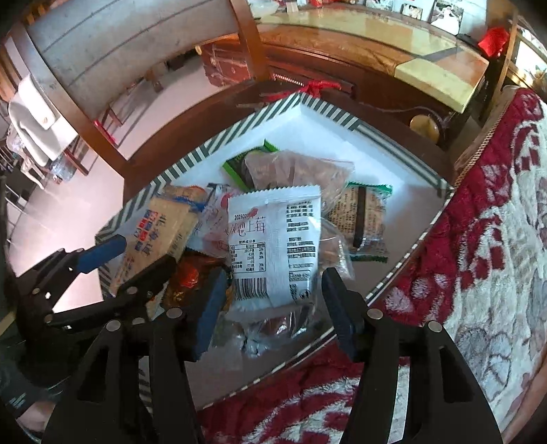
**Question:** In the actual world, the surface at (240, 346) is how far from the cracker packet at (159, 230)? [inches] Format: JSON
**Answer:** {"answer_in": 4.5}

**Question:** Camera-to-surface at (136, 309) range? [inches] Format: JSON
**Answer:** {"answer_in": 3.8}

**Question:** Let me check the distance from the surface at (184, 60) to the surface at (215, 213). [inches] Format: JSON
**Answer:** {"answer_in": 96.8}

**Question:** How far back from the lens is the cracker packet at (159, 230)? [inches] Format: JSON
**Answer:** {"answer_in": 6.5}

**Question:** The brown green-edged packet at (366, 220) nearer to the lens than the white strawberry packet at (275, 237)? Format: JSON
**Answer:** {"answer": false}

